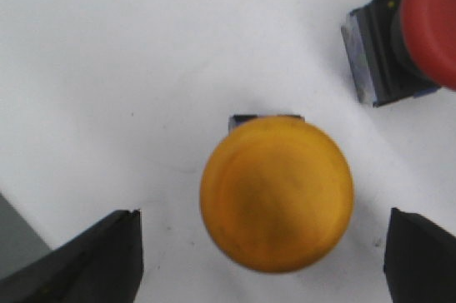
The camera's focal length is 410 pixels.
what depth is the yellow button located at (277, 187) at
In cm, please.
9.9 centimeters

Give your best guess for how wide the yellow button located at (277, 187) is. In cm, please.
3.8 centimeters

